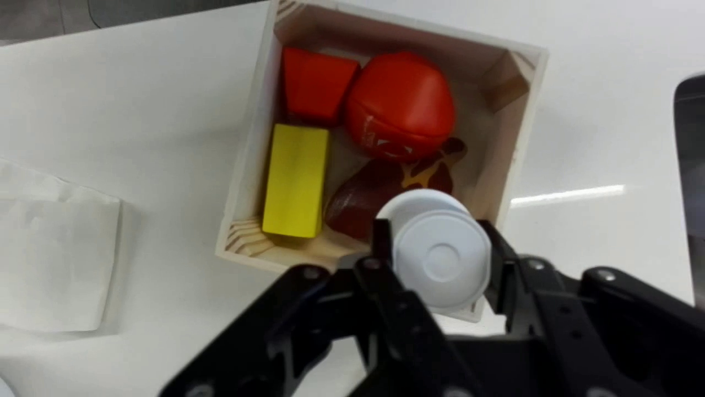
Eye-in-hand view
Query: open gripper how much for the yellow block? Roughly is fine.
Result: A gripper closing on the yellow block needs an opening of about 30 millimetres.
Query: How much length does the yellow block have? Roughly is fine.
Result: The estimated length of the yellow block is 60 millimetres.
